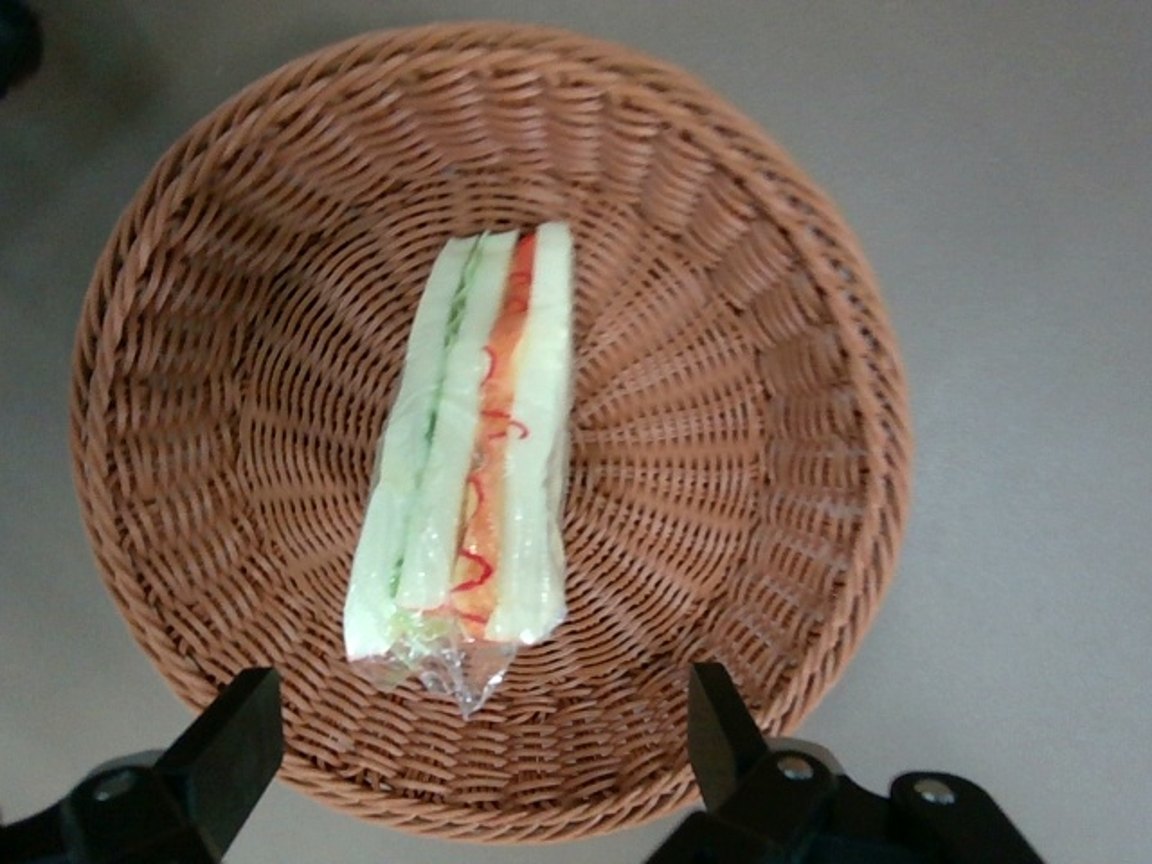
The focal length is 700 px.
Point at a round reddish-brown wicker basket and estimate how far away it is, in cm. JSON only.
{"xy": [756, 360], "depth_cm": 27.3}
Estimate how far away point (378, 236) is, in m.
0.27
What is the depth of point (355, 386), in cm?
27.8
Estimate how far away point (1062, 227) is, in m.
0.27
